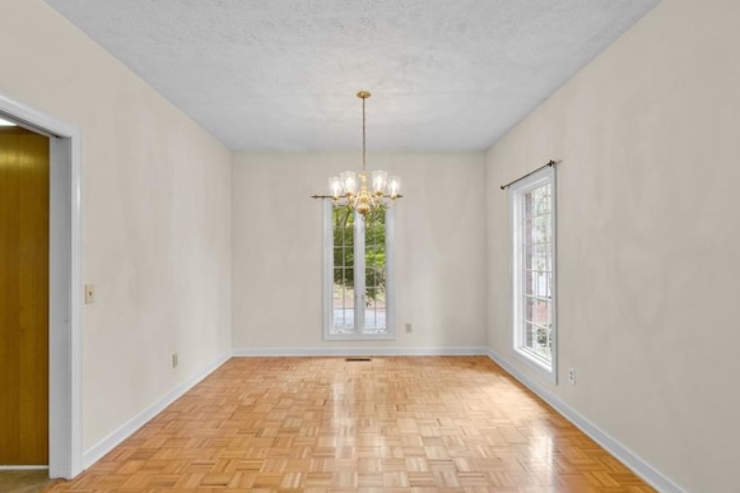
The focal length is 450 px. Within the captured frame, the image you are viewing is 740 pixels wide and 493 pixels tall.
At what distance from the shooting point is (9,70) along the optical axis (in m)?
2.20

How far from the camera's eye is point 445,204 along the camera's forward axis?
6074mm

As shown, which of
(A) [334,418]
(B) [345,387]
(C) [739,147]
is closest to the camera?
(C) [739,147]

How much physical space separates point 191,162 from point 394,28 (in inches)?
106

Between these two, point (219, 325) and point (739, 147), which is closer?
point (739, 147)

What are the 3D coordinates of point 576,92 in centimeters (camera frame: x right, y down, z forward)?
(156, -116, 350)

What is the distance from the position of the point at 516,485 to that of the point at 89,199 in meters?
3.05

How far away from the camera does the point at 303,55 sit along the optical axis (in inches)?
122

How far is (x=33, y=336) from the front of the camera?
2655 millimetres

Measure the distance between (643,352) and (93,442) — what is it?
3379mm

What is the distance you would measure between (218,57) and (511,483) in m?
3.25

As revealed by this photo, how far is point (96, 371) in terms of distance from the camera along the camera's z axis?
281 centimetres

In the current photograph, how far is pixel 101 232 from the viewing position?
2.91 metres

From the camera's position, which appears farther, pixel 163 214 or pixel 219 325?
pixel 219 325

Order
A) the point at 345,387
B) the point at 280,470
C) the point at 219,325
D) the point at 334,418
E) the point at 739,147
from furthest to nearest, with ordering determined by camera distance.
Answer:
the point at 219,325
the point at 345,387
the point at 334,418
the point at 280,470
the point at 739,147

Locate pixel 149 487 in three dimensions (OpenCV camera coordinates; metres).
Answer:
(-1.24, 1.35, 2.49)

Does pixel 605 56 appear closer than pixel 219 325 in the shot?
Yes

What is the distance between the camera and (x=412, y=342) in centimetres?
602

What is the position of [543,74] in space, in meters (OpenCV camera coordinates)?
(1.31, -1.30, 3.51)

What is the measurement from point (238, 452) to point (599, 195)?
299cm

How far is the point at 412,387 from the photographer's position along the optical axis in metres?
4.45

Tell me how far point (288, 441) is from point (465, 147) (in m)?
4.16

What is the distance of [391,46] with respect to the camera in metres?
2.98
